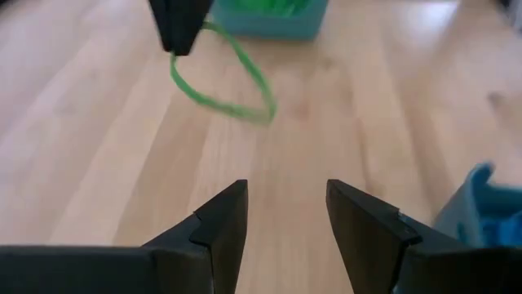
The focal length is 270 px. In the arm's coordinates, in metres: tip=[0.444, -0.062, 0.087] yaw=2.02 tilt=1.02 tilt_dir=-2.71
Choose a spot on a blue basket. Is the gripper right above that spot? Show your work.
Blue basket: at (298, 27)
Going straight down, the gripper lands at: (274, 259)
Error right in the picture ≈ 0.031 m
Error up in the picture ≈ 0.250 m
Picture right, in the arm's axes = (cos(yaw), sin(yaw)) = (cos(2.02), sin(2.02)) = (-0.434, 0.901)
Picture up, in the arm's axes = (-sin(yaw), cos(yaw)) = (-0.901, -0.434)
Move = error right * picture right + error up * picture up = 0.031 * (-0.434, 0.901) + 0.250 * (-0.901, -0.434) = (-0.239, -0.081) m
Goal = tip + move = (0.444, -0.062) + (-0.239, -0.081) = (0.205, -0.143) m
Distance to move = sqrt((-0.239)^2 + (-0.081)^2) = 0.252 m
Lined up (within 0.02 m)? 0.252 >= 0.02, so no
